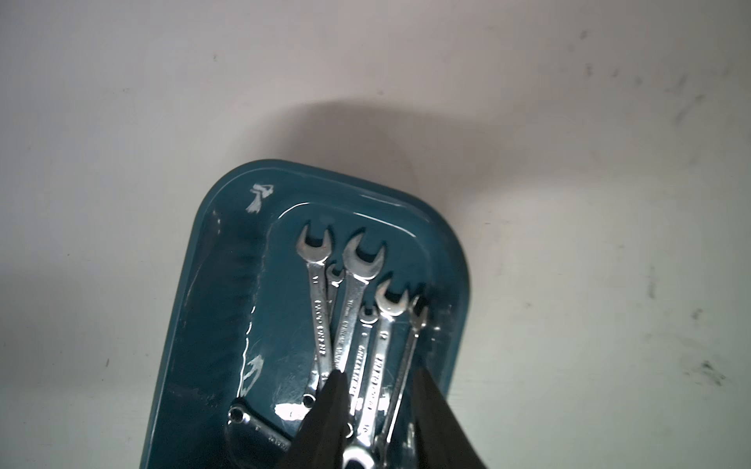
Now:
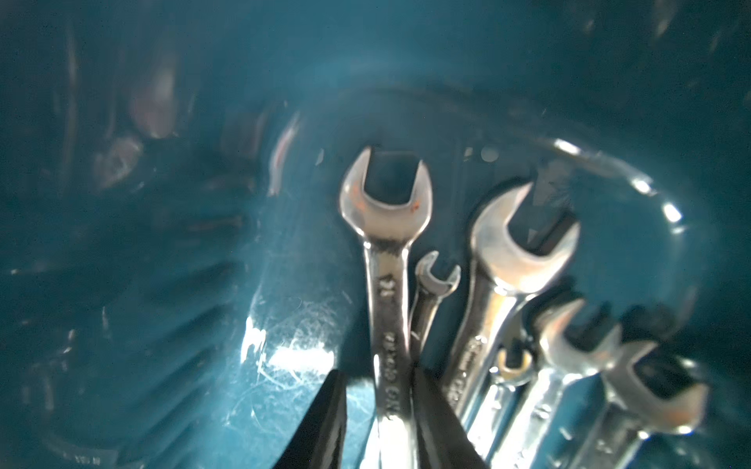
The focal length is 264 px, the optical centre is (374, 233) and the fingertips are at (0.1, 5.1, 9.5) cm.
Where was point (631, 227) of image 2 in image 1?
[410, 248]
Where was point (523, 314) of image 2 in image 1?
[371, 290]
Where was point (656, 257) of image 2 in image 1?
[421, 260]
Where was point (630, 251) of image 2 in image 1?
[410, 258]
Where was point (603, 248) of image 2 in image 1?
[402, 258]
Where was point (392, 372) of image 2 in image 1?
[320, 319]
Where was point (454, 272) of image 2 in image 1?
[337, 272]
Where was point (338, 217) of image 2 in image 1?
[295, 253]
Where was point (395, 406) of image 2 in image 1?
[322, 335]
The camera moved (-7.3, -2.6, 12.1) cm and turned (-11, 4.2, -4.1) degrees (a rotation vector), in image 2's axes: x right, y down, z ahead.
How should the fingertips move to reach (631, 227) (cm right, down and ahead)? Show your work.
Match in image 1: (410, 248)
Lens distortion: small
Corrected for the turn = (410, 248) rotated by (11, -4.2, 4.1) degrees = (391, 199)
Disparity in x = 391 - 631 = -240 px
Pixels from centre = 391 - 374 = 17 px
Depth = (focal length * move right - pixels from centre * move ahead) / disparity = (264 * (-7.3) - 17 * 12.1) / (-240) = (-1927.2 - 205.7) / (-240) = -2132.9 / (-240) = 8.9 cm
Right of the camera = (x - centre x) * depth / focal length = (631 - 374) * 8.9 / 264 = 8.7 cm
Down from the camera = (y - centre y) * depth / focal length = (227 - 233) * 8.9 / 264 = -0.2 cm
From the fingertips = (right, down, depth) - fingertips = (8.7, -0.2, 8.9) - (0.1, 5.1, 9.5) = (8.6, -5.3, -0.6) cm
Is that point where the fingertips would close? no
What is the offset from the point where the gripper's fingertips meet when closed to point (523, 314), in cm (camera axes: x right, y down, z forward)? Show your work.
Match in image 1: (371, 290)
Lens distortion: small
Corrected for the turn = (371, 290) rotated by (11, -4.2, 4.1) degrees = (350, 238)
Disparity in x = 350 - 523 = -173 px
Pixels from centre = 350 - 374 = -24 px
Depth = (focal length * move right - pixels from centre * move ahead) / disparity = (264 * (-7.3) - (-24) * 12.1) / (-173) = (-1927.2 - (-290.4)) / (-173) = -1636.8 / (-173) = 9.5 cm
Right of the camera: about 5.4 cm
Down from the camera: about 2.7 cm
From the fingertips = (right, down, depth) - fingertips = (5.4, 2.7, 9.5) - (0.1, 5.1, 9.5) = (5.3, -2.4, 0.0) cm
Is that point where the fingertips would close? no
